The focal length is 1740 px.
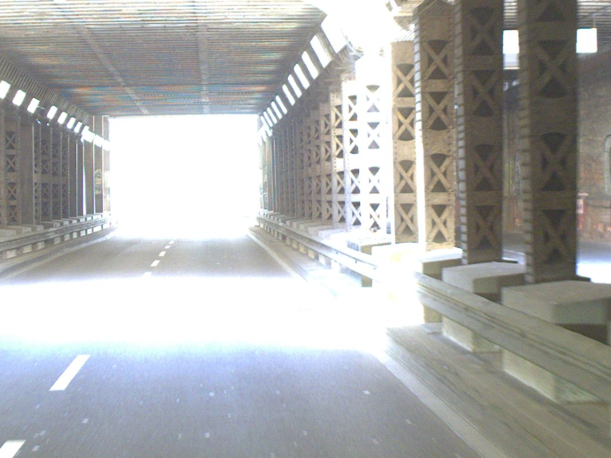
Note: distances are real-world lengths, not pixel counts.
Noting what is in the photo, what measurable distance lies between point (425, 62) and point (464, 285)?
8329 millimetres

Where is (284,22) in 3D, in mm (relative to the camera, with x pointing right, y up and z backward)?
(-388, 3844, -32674)

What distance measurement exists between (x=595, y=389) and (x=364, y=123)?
21893 mm

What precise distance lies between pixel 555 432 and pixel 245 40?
2688cm

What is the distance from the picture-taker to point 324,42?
37.1m

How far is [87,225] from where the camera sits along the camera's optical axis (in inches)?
2247

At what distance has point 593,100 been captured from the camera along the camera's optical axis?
13.7 m

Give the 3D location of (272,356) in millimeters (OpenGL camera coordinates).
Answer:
(-318, -1235, -16915)

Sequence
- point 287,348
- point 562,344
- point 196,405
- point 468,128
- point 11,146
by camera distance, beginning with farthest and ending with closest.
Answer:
point 11,146, point 468,128, point 287,348, point 196,405, point 562,344

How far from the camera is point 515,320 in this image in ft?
41.4

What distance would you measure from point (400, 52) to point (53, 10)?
8181 mm

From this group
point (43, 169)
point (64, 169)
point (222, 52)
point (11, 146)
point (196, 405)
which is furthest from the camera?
point (64, 169)

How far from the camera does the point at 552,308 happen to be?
1176 centimetres

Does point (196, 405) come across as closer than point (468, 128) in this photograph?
Yes

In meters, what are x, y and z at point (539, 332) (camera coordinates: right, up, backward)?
(1.56, -0.69, -11.70)

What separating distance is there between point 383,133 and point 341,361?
12152 millimetres

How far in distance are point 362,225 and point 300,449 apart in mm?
21026

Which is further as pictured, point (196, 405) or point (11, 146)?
point (11, 146)

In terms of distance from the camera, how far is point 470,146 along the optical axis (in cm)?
2057

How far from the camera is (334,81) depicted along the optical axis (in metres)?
37.7

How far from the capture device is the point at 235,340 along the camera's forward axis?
1896 cm

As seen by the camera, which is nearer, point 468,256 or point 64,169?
point 468,256

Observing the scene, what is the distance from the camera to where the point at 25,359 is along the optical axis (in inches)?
674
